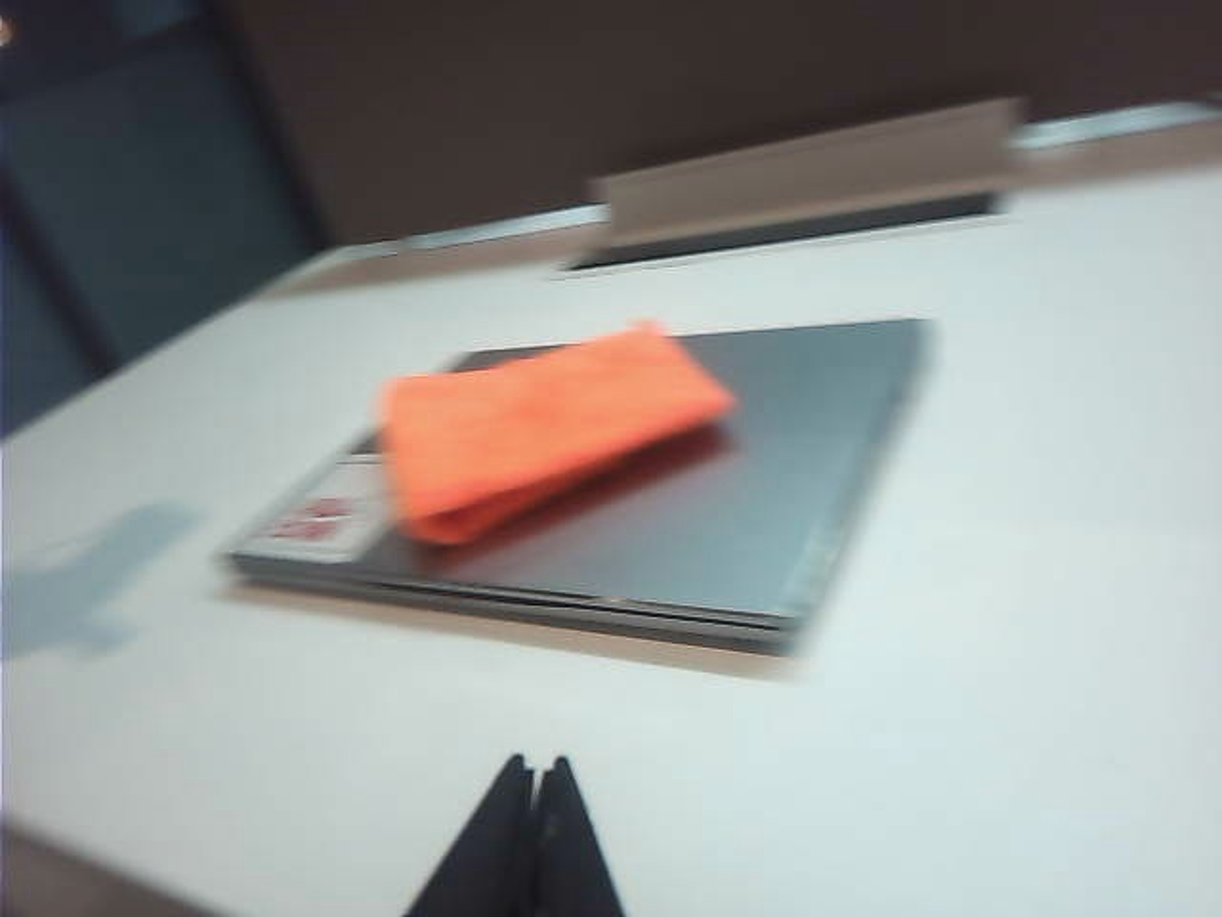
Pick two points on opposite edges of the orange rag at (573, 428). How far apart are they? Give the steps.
True span ≈ 16.7 cm
Opposite edges: (389, 469), (730, 394)
Apparent span = √((730 − 389)² + (469 − 394)²) = 349 px
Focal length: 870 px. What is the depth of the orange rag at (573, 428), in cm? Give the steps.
Depth = focal length × true span ÷ apparent span = 870 × 16.7 ÷ 349 = 41.6 cm
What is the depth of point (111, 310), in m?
2.514
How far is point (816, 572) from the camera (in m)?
0.312
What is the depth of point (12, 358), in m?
2.388
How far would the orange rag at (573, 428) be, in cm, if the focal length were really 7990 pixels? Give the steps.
Depth = focal length × true span ÷ apparent span = 7990 × 16.7 ÷ 349 = 382.3 cm
